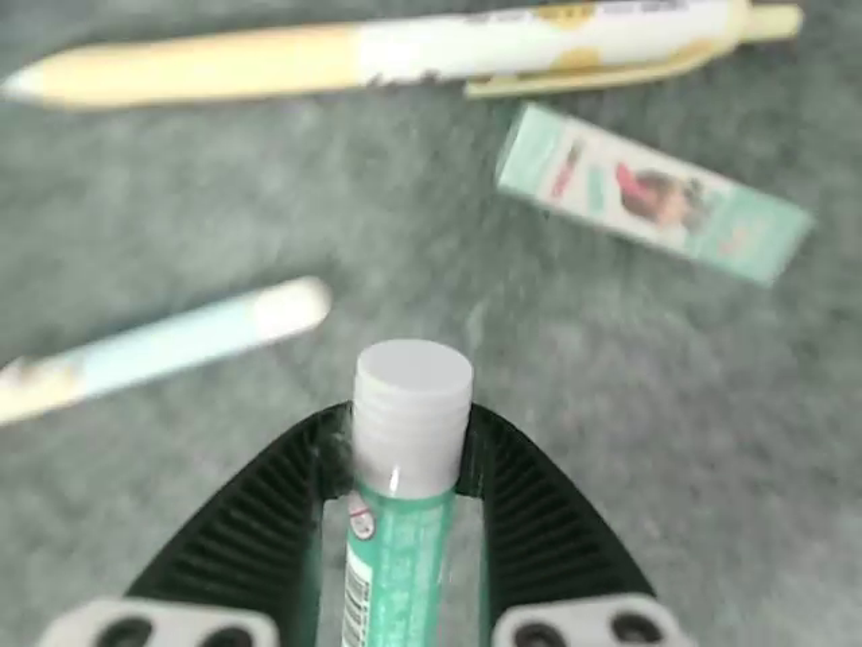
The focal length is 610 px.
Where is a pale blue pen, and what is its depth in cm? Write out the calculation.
Location: (162, 348)
Endpoints: (153, 322), (169, 373)
Size in pixels = √((169 − 153)² + (373 − 322)²) = 53 px
Real size ≈ 1.2 cm
Depth = focal length × real size / size in pixels = 610 × 1.2 / 53 = 13.8 cm
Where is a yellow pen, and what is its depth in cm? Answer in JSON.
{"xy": [337, 55], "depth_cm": 11.1}
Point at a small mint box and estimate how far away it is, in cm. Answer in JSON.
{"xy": [653, 192], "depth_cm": 11.6}
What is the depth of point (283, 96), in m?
0.12
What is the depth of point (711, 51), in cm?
11.1
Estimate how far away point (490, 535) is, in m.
0.10
